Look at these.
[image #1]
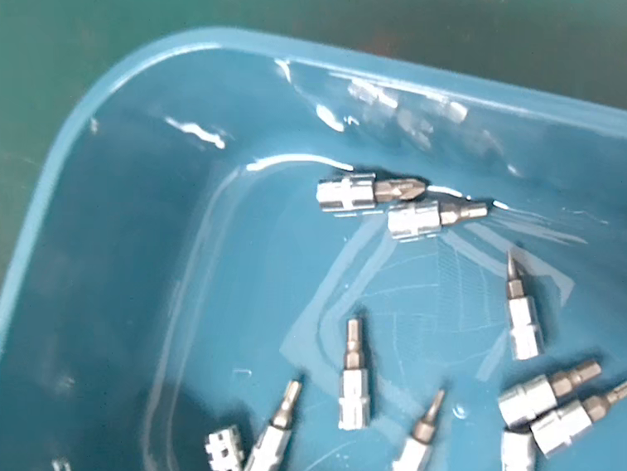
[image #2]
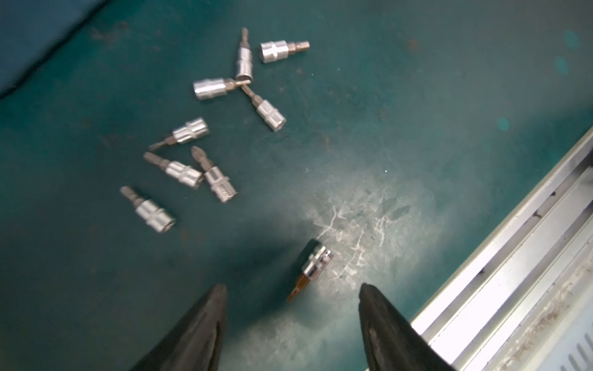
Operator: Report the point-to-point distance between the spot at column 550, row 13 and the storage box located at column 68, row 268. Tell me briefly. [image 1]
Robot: Close to 182 mm.
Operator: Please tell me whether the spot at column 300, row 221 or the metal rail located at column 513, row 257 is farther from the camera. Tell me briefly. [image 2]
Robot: The metal rail located at column 513, row 257 is further away.
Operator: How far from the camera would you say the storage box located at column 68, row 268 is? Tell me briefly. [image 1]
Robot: It's about 183 mm away.
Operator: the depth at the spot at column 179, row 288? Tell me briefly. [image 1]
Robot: I'd say 224 mm.
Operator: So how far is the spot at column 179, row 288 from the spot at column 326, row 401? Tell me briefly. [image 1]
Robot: I'd say 70 mm.
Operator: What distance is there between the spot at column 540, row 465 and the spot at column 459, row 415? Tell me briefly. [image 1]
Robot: I'd say 30 mm.
